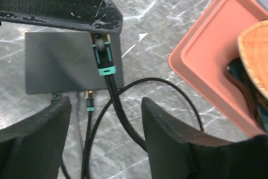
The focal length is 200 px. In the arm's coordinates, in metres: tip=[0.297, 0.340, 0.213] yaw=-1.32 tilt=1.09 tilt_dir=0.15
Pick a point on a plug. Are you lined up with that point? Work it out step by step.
Plug: pixel (102, 56)
Going straight down, the gripper lands at: (88, 110)
Offset right in the picture ~ -0.006 m, after correcting for the viewing angle (in raw pixels, the point is right of the landing spot)
Offset up in the picture ~ 0.028 m
Picture right, in the arm's axes = (cos(yaw), sin(yaw)) = (cos(-1.32), sin(-1.32)) = (0.248, -0.969)
Picture up, in the arm's axes = (-sin(yaw), cos(yaw)) = (0.969, 0.248)
Move = offset right * picture right + offset up * picture up = -0.006 * (0.248, -0.969) + 0.028 * (0.969, 0.248) = (0.026, 0.013) m
Goal = tip + move = (0.297, 0.340) + (0.026, 0.013) = (0.323, 0.353) m
Distance to move = sqrt(0.026**2 + 0.013**2) = 0.029 m
Lined up (within 0.02 m)? 0.029 >= 0.02, so no
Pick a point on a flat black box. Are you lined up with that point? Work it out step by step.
Flat black box: pixel (58, 64)
Going straight down, the gripper lands at: (88, 110)
Offset right in the picture ~ -0.053 m
Offset up in the picture ~ 0.072 m
Picture right, in the arm's axes = (cos(yaw), sin(yaw)) = (cos(-1.32), sin(-1.32)) = (0.248, -0.969)
Picture up, in the arm's axes = (-sin(yaw), cos(yaw)) = (0.969, 0.248)
Move = offset right * picture right + offset up * picture up = -0.053 * (0.248, -0.969) + 0.072 * (0.969, 0.248) = (0.057, 0.069) m
Goal = tip + move = (0.297, 0.340) + (0.057, 0.069) = (0.354, 0.409) m
Distance to move = sqrt(0.057**2 + 0.069**2) = 0.089 m
Lined up (within 0.02 m)? 0.089 >= 0.02, so no
